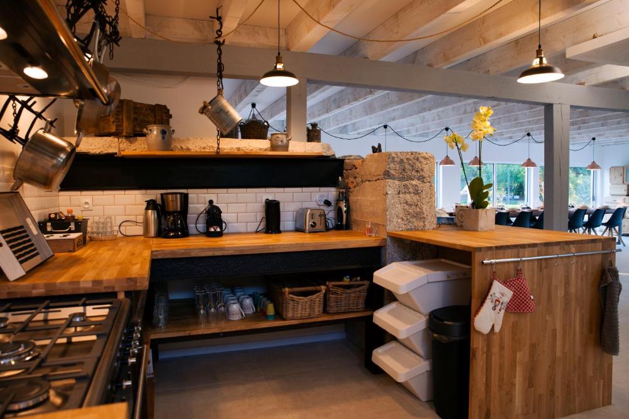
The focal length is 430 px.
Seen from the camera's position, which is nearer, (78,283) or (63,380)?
(63,380)

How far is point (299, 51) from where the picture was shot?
164 inches

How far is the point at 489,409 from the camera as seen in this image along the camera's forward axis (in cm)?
227

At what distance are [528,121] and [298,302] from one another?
291 inches

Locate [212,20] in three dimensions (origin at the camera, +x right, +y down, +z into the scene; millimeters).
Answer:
(-944, -1751, 3996)

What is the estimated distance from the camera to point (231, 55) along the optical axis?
3988mm

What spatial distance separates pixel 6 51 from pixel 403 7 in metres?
3.33

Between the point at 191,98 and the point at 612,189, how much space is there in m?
13.9

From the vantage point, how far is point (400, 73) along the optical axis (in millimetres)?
4606

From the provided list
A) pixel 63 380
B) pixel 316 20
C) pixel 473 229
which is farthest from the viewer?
pixel 316 20

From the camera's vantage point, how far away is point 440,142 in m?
11.6

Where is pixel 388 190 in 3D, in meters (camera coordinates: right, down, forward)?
(0.50, -0.13, 2.95)

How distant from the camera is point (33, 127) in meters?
2.67

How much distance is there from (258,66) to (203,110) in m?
1.34

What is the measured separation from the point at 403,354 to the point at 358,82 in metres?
2.83

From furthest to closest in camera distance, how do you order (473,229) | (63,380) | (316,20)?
1. (316,20)
2. (473,229)
3. (63,380)

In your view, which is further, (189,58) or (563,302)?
(189,58)

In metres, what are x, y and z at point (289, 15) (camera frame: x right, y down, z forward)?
(-0.22, -1.75, 3.90)

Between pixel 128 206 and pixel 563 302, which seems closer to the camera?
pixel 563 302

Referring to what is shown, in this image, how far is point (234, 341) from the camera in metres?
3.40

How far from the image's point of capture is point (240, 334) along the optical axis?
2.81 metres

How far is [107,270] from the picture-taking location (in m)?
1.91

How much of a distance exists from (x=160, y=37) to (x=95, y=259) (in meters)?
2.43
